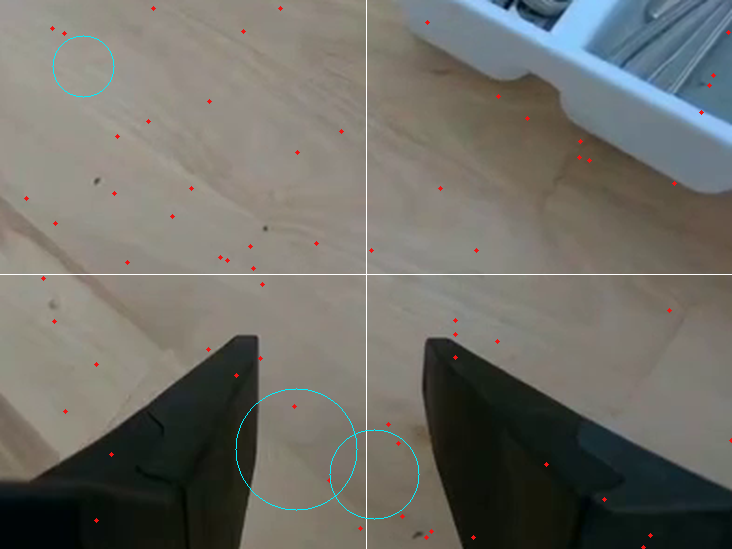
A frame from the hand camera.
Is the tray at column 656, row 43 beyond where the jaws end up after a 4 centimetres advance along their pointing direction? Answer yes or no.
Yes
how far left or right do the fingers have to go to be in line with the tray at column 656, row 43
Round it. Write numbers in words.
Right by nine centimetres
